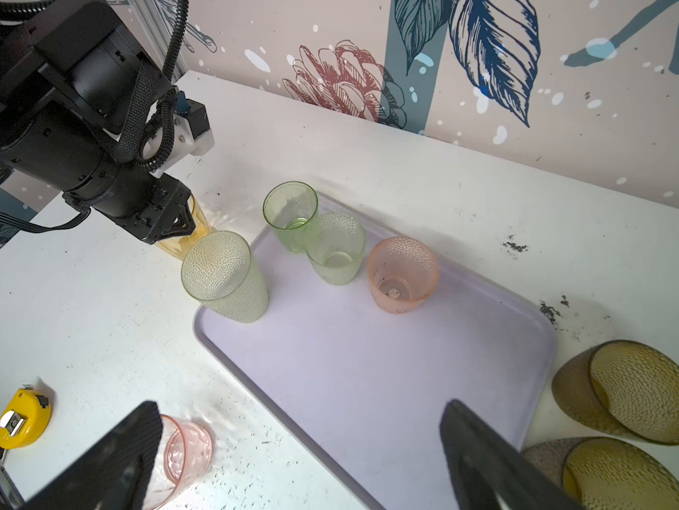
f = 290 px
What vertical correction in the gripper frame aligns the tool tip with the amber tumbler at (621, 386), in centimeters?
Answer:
The gripper's vertical error to the amber tumbler at (621, 386), expressed in its own frame, is 15.2 cm down.
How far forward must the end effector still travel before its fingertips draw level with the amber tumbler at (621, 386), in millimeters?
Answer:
130 mm or so.
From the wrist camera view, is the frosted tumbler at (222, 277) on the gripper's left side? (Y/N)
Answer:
Y
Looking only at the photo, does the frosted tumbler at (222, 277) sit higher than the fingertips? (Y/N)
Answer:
Y.
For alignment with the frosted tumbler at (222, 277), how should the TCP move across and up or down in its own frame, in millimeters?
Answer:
Shift 84 mm to the left and 79 mm down.
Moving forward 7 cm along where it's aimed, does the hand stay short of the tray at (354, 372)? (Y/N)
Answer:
Y
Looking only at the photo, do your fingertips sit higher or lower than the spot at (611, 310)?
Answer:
In the photo, the fingertips appear lower than the spot at (611, 310).
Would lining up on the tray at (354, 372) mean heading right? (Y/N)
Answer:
Y
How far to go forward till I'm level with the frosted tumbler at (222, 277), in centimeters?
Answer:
The frosted tumbler at (222, 277): 20.7 cm.
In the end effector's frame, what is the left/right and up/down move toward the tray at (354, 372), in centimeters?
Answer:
In the tool frame, pointing the fingers straight at the tray at (354, 372) calls for a shift of 6.7 cm to the right and 18.9 cm down.
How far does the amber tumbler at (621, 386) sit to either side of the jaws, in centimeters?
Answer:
It comes to 31.7 cm to the right.
